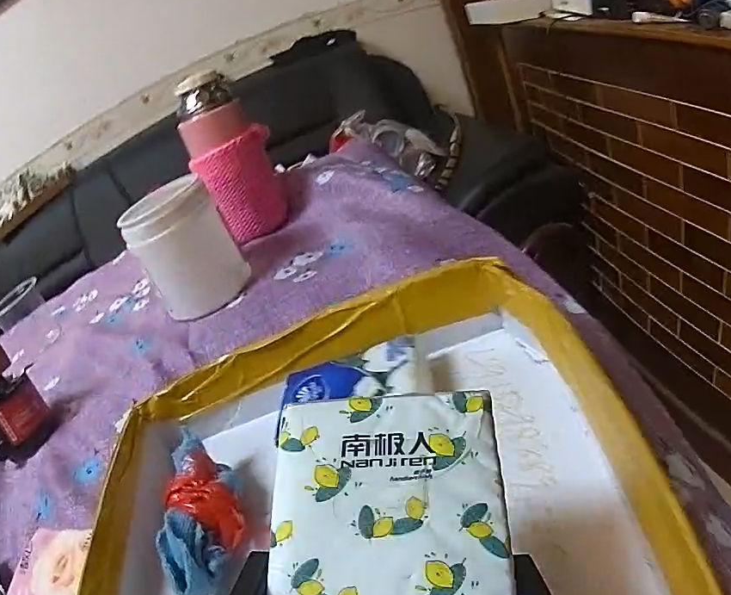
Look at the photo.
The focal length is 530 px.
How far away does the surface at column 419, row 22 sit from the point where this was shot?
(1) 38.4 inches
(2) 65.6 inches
(2)

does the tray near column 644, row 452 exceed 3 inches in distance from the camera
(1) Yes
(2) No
(1)

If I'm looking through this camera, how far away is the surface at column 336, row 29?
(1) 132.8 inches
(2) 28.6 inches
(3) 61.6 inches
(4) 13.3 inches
(3)

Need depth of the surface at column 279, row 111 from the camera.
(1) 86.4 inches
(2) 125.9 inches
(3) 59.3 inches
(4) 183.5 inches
(3)

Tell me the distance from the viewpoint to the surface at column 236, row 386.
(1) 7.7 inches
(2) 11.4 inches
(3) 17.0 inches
(2)

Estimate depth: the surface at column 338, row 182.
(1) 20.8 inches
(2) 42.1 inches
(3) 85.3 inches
(1)

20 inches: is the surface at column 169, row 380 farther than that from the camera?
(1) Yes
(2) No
(2)

